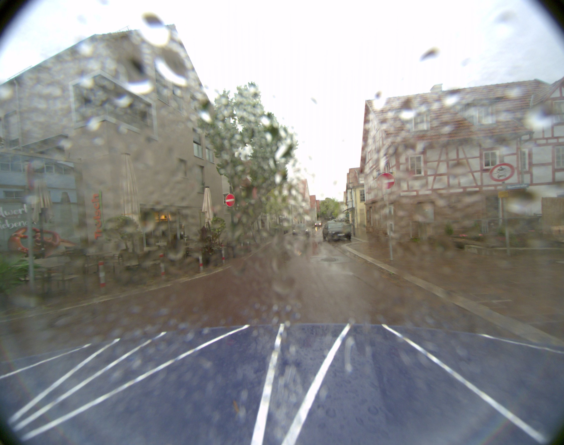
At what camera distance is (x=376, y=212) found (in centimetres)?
1706

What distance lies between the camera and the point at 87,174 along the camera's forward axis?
10.5 m

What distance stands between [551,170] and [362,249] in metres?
12.8

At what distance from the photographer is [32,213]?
807 centimetres

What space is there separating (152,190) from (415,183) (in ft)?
51.9

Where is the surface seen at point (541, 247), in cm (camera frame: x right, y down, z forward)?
(845, 74, 647)

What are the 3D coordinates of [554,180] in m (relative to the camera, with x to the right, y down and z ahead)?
(16.14, -2.64, 11.80)

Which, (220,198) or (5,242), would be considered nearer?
(5,242)

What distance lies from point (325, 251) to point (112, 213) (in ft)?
36.8

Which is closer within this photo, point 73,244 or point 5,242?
point 5,242

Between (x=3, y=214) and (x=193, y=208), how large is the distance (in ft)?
28.5

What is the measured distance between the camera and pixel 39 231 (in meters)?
8.13

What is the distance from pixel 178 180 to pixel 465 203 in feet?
59.8

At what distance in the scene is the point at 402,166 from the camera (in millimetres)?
11565

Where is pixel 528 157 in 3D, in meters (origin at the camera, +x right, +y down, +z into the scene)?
(14.78, -4.05, 11.92)

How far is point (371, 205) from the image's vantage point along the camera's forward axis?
17740 millimetres

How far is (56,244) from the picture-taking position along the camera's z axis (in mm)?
9915

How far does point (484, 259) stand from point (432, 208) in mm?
5859

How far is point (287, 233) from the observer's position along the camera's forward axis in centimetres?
2764

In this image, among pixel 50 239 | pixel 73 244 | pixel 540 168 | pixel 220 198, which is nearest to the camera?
pixel 50 239

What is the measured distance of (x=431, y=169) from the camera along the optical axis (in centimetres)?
1141

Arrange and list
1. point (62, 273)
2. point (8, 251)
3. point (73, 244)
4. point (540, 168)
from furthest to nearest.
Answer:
point (540, 168) > point (73, 244) > point (8, 251) > point (62, 273)

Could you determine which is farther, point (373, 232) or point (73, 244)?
point (373, 232)
